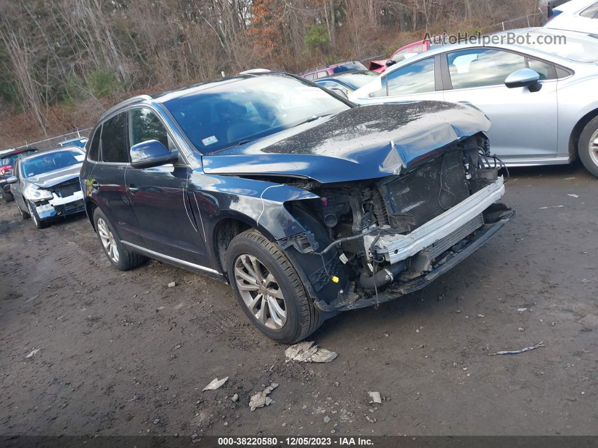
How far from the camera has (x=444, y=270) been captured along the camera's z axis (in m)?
3.65

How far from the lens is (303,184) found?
350 centimetres

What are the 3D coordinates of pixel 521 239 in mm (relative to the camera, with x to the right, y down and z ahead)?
(2144, 146, 5000)

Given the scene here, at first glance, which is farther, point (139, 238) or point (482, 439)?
point (139, 238)

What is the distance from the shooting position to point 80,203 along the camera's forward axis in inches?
439

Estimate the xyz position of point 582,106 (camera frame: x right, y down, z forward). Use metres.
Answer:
(3.16, -1.31, 5.79)

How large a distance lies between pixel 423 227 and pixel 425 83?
4.16 metres

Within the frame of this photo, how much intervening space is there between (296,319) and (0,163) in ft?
54.7

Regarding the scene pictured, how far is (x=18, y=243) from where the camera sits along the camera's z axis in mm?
10422

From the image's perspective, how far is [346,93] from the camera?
10.7 m

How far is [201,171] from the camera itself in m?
4.15

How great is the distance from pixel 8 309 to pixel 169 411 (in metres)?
3.94

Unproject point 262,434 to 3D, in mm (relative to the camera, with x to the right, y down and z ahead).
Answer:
(-218, 1260, 3115)

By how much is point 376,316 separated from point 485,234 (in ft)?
3.53

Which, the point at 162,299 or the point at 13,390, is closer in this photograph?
the point at 13,390

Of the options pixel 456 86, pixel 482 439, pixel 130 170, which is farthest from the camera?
pixel 456 86

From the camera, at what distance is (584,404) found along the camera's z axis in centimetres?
275

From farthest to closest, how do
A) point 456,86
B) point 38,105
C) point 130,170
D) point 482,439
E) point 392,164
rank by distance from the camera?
point 38,105 > point 456,86 > point 130,170 > point 392,164 > point 482,439

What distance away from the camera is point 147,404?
3686 millimetres

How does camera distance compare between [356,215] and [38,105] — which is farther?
[38,105]

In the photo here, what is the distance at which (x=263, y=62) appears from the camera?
1275 inches

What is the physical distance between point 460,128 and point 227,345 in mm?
2529

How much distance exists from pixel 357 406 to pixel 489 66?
5.01 m
